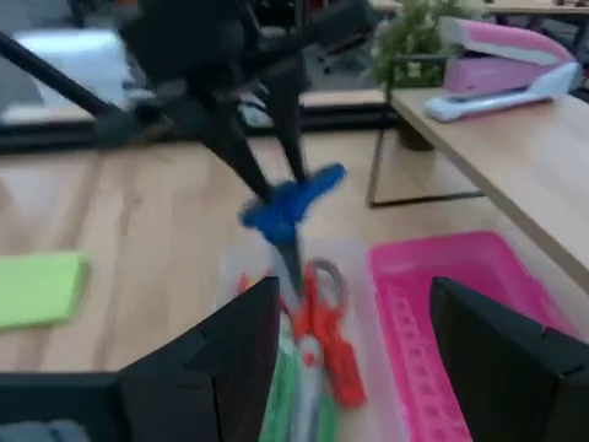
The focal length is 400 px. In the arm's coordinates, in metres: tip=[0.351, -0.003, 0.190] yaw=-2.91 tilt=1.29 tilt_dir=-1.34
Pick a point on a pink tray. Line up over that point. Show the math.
Pink tray: pixel (468, 257)
Where the gripper would land: below the picture
Error right in the picture ~ 0.149 m
Error up in the picture ~ 0.225 m
Picture right, in the arm's axes = (cos(yaw), sin(yaw)) = (cos(-2.91), sin(-2.91)) = (-0.973, -0.230)
Picture up, in the arm's axes = (-sin(yaw), cos(yaw)) = (0.230, -0.973)
Move = error right * picture right + error up * picture up = 0.149 * (-0.973, -0.230) + 0.225 * (0.230, -0.973) = (-0.093, -0.253) m
Target = tip + move = (0.351, -0.003) + (-0.093, -0.253) = (0.258, -0.256) m
Length of the move = sqrt((-0.093)**2 + (-0.253)**2) = 0.270 m
Lined up before moving (within 0.02 m)? 0.270 >= 0.02, so no
